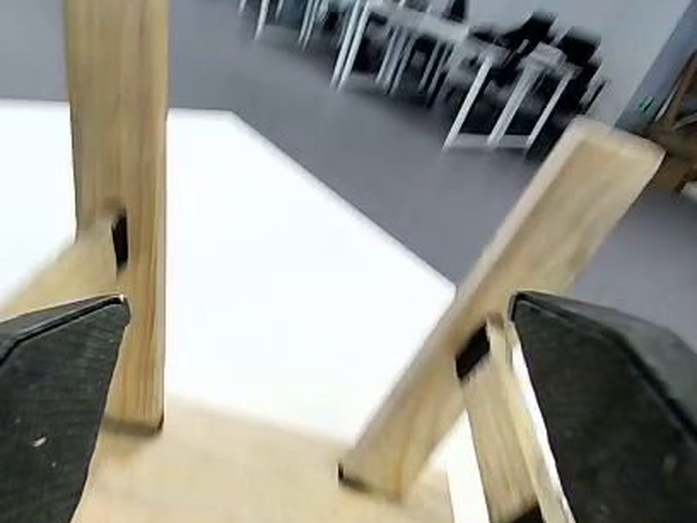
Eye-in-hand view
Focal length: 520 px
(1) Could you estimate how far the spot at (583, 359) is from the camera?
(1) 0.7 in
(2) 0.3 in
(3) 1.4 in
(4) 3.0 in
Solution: 4
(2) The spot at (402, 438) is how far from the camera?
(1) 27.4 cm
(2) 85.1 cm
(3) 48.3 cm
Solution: 1
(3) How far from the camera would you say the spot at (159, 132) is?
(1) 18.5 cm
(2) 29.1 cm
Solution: 1
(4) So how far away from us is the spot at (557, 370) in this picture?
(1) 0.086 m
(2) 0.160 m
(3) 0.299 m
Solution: 1
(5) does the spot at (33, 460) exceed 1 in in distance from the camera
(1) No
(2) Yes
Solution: 2
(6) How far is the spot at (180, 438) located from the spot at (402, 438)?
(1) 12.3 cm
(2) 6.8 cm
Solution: 1
